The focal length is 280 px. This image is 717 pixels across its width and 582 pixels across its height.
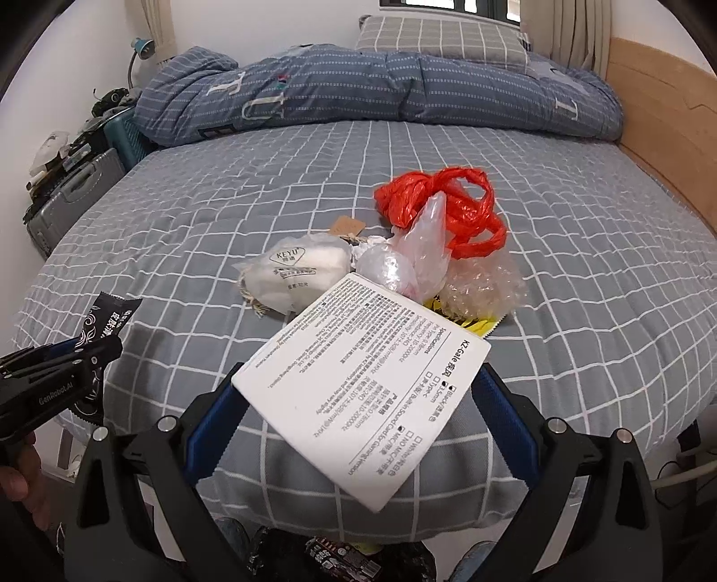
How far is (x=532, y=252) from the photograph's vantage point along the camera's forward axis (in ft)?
0.898

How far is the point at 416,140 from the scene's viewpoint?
0.566 meters

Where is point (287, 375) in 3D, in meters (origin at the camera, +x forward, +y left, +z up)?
(0.088, 0.027, -0.029)

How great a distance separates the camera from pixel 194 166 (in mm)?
564

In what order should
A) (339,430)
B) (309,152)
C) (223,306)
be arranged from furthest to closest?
(309,152)
(223,306)
(339,430)

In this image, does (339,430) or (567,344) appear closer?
(339,430)

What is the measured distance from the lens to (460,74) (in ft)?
1.841

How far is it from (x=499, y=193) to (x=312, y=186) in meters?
0.283

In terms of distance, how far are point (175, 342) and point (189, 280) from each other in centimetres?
8.1

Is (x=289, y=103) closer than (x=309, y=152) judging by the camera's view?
No

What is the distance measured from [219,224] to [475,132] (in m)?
0.686

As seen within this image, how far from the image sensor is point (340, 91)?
607 millimetres

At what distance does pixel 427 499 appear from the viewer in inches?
5.24

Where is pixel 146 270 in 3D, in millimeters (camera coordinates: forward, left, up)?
(270, 279, 27)

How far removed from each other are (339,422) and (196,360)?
0.591 feet

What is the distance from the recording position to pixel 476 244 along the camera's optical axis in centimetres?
17.9

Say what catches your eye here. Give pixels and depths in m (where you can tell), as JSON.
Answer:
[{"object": "white pouch", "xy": [300, 268], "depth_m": 0.213}, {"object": "pillow", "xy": [439, 40]}, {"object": "red plastic bag", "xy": [464, 213], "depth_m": 0.203}, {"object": "white printed box", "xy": [363, 384], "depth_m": 0.086}, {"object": "yellow wrapper", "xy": [474, 324]}, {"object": "rolled blue duvet", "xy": [358, 90], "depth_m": 0.603}]

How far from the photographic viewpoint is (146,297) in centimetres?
24.0
